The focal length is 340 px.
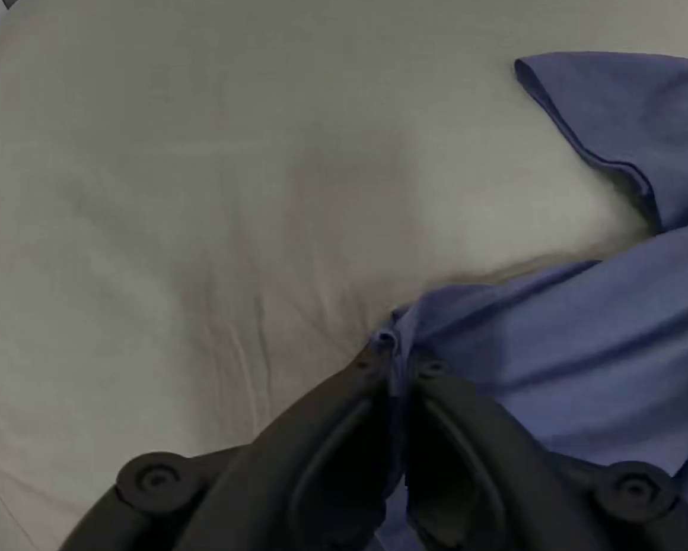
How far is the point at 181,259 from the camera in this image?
0.544ft

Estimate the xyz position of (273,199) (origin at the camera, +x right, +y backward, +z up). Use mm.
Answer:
(-35, -162, 36)

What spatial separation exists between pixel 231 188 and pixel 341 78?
0.082 meters

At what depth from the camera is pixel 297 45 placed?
0.528 feet

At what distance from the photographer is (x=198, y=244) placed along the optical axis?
0.165 metres

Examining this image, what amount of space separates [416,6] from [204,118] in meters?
0.151

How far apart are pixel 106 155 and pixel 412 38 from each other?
7.87 inches

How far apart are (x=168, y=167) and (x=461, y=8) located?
0.209 meters

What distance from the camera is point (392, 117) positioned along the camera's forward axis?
154mm

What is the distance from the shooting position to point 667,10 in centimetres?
16.1

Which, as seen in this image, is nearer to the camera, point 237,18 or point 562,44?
point 562,44

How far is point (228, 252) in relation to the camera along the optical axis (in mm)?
163

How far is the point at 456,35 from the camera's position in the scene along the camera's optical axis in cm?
15.3

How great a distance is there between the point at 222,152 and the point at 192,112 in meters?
0.034

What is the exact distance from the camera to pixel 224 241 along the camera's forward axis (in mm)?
164

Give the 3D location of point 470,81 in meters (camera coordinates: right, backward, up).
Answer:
(0.067, -0.150, 0.103)

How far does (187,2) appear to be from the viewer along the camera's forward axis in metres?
0.197

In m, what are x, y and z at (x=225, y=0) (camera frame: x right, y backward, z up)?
(-0.102, -0.189, 0.199)

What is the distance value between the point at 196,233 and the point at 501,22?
8.85 inches
